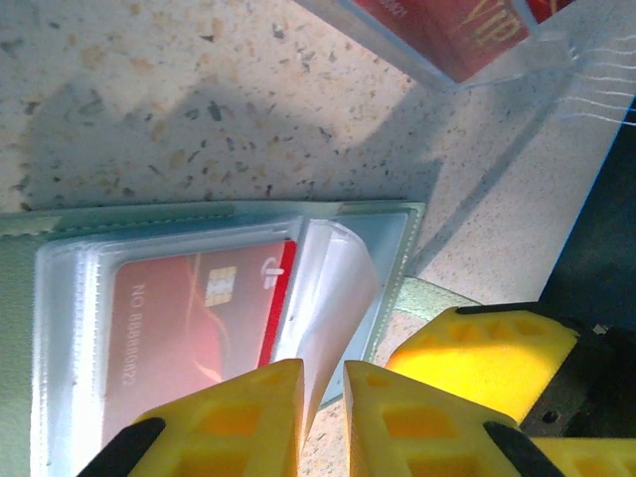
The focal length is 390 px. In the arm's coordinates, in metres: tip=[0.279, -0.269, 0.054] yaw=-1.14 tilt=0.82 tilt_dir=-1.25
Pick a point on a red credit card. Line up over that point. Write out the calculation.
Red credit card: at (195, 322)
Spot straight below the gripper: (245, 317)
Error right in the picture ≈ -0.015 m
Error up in the picture ≈ 0.009 m
Picture right, in the arm's axes = (cos(yaw), sin(yaw)) = (cos(-1.14), sin(-1.14)) = (0.418, -0.909)
Picture up, in the arm's axes = (-sin(yaw), cos(yaw)) = (0.909, 0.418)
Move = error right × picture right + error up × picture up = -0.015 × (0.418, -0.909) + 0.009 × (0.909, 0.418) = (0.002, 0.017) m
Target = tip + move = (0.279, -0.269) + (0.002, 0.017) = (0.281, -0.252) m
Distance to move = √(0.002² + 0.017²) = 0.017 m
Lined up already (within 0.02 m)? 0.017 < 0.02, so yes
